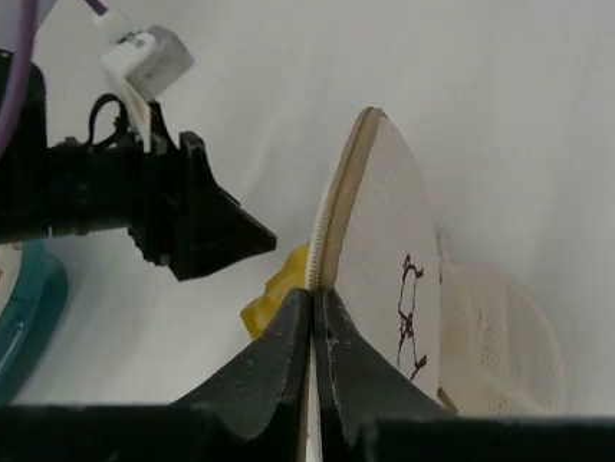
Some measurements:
- So which is further, the spot at <292, 232> or the spot at <342, 390>?
= spot at <292, 232>
- So which is further, the spot at <69, 278> or the spot at <502, 395>?
= spot at <69, 278>
- So which is further, the spot at <581, 350> or the spot at <345, 12>?
= spot at <345, 12>
- Range to the spot at <278, 68> (inches)? Roughly is fine. Leave out the unit.
= 25
